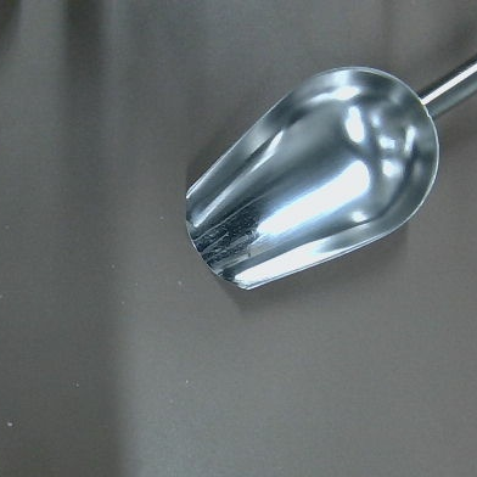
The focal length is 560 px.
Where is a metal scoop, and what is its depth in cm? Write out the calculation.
Location: (331, 170)
Opposite edges: (352, 68), (420, 204)
Apparent size = √((420 − 352)² + (204 − 68)²) = 152 px
Physical size ≈ 8.5 cm
Depth = focal length × physical size ÷ apparent size = 560 × 8.5 ÷ 152 = 31.3 cm
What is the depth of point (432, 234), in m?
0.353
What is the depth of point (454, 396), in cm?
35.8
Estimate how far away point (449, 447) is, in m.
0.359
